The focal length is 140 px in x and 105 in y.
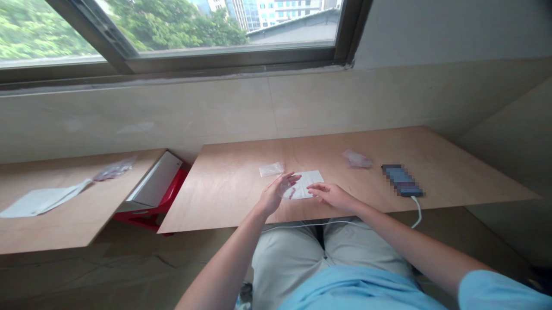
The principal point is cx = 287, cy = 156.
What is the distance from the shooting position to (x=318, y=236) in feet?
1.75

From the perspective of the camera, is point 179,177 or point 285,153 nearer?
point 285,153

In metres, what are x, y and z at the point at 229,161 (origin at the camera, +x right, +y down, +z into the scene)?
(-0.269, 0.028, 0.649)

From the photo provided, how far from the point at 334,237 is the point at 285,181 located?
0.28 meters

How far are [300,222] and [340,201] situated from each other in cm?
22.3

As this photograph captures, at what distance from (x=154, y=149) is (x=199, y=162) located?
34.8 cm

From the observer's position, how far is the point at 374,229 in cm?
32.7

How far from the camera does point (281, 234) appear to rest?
43.9cm

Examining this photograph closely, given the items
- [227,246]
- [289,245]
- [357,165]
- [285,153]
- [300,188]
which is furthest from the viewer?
[285,153]

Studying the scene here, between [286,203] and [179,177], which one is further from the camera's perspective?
[179,177]

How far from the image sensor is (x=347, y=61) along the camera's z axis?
480 millimetres

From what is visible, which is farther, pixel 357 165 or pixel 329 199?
pixel 357 165

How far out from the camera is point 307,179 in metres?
0.55

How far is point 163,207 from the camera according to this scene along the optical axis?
668 mm

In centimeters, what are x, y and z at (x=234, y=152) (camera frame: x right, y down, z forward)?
(-26.6, -3.0, 69.9)

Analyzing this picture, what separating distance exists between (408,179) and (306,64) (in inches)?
24.97

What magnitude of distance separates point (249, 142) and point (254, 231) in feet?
1.85

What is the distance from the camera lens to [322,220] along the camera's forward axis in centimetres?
55.5

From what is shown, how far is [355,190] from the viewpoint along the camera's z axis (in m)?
0.50

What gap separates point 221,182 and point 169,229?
0.755 feet

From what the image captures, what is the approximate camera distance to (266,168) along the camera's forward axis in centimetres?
58.6

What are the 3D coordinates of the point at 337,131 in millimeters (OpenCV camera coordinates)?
(267, -183, 751)

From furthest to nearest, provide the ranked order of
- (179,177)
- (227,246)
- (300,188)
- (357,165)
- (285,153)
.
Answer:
(179,177) → (285,153) → (357,165) → (300,188) → (227,246)
